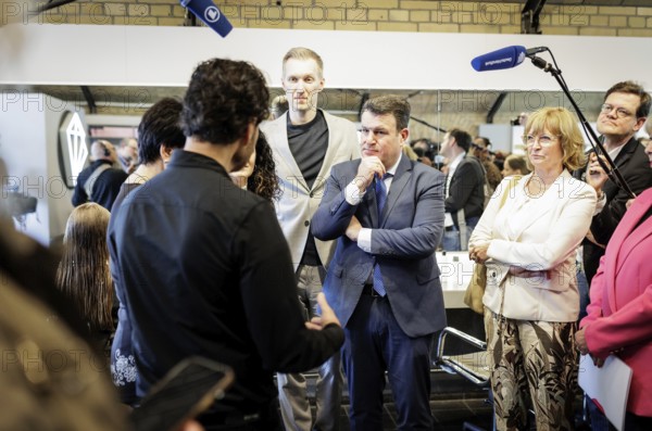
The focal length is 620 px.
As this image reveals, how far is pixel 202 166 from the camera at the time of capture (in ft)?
4.70

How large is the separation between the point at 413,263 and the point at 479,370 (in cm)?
96

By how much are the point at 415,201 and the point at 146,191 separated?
4.59ft

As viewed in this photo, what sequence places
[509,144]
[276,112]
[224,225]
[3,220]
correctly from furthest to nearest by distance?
[509,144] → [276,112] → [224,225] → [3,220]

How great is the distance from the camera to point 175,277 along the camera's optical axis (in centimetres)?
137

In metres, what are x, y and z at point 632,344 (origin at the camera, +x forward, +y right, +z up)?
(2.17, 1.07, -0.45)

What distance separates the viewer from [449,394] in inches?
163

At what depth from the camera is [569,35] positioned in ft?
16.2

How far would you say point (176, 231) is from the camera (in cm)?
138

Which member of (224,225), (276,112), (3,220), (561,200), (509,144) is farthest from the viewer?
(509,144)

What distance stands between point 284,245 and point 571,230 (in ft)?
4.92

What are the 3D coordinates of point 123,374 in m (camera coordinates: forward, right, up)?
(1.91, -0.62, -0.49)

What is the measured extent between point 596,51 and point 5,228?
193 inches

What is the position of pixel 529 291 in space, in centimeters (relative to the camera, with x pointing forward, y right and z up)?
(251, 82, -31)

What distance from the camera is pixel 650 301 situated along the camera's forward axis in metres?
2.06

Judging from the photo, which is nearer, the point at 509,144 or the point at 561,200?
the point at 561,200

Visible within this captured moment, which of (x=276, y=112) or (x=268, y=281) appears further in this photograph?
(x=276, y=112)

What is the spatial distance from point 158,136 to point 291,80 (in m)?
0.96

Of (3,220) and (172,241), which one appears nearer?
(3,220)

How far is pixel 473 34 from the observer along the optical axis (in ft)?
14.9

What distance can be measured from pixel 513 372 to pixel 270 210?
1650 millimetres

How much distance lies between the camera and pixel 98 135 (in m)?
4.60

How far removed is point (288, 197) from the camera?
2.91m
